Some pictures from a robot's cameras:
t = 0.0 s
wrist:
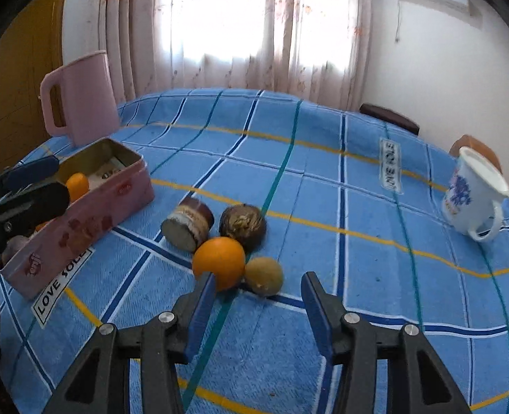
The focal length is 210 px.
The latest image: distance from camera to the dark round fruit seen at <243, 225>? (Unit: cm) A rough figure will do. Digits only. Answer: 16
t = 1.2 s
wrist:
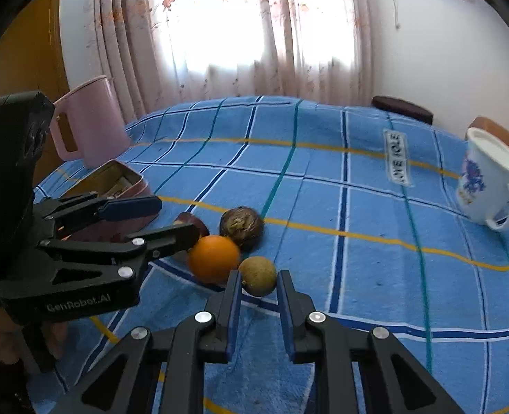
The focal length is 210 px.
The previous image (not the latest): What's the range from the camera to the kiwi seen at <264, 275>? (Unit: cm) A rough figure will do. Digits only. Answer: 13
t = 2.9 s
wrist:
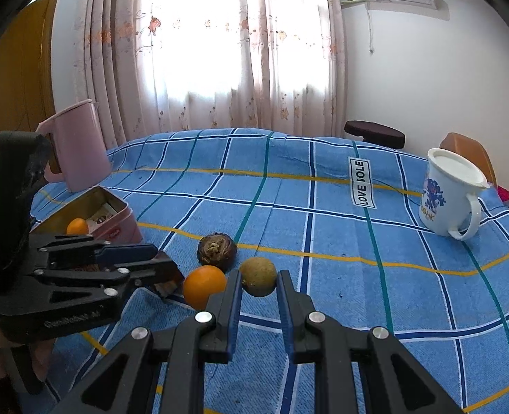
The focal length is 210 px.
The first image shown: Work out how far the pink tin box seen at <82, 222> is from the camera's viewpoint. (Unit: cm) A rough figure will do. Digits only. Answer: 15
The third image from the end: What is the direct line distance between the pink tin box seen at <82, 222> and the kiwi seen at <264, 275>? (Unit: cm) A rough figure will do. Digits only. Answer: 17
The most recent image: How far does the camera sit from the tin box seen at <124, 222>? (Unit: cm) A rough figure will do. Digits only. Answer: 21
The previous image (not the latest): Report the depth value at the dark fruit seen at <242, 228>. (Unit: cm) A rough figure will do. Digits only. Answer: 17
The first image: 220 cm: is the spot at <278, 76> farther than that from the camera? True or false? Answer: False
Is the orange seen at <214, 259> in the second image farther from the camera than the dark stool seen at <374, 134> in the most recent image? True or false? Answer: False
